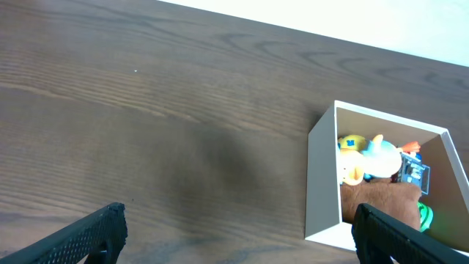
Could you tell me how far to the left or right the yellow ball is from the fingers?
7.2 inches to the right

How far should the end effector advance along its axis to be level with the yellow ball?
~10.1 inches

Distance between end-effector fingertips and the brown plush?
~11.5 inches

